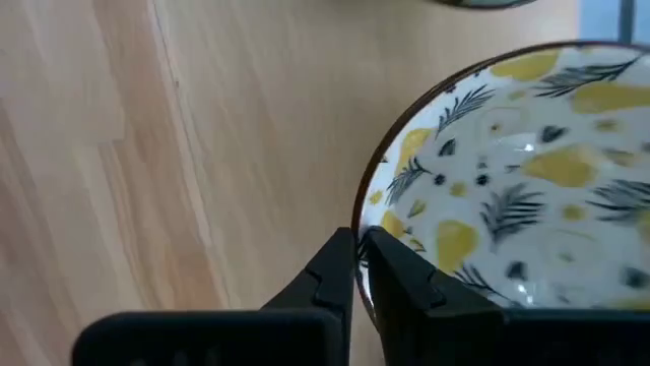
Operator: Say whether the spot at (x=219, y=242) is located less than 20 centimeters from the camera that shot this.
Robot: No.
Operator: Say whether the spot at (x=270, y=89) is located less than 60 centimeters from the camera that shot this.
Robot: Yes.
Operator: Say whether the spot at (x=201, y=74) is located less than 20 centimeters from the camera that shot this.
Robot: No.
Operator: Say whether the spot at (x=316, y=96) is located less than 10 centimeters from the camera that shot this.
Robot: No.
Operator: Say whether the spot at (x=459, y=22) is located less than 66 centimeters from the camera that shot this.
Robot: Yes.
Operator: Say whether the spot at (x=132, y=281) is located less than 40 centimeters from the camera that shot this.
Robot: Yes.
